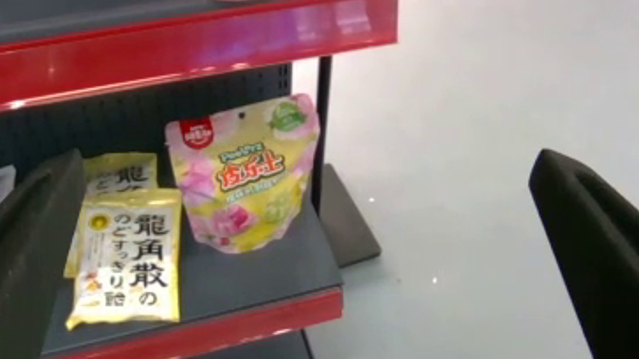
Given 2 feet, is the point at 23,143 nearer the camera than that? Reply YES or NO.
NO
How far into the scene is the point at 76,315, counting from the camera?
Its depth is about 2.2 feet.
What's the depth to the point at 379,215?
Maybe 5.1 feet.
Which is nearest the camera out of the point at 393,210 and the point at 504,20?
It looks like the point at 393,210 is nearer.
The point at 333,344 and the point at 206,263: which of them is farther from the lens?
The point at 333,344 is deeper.
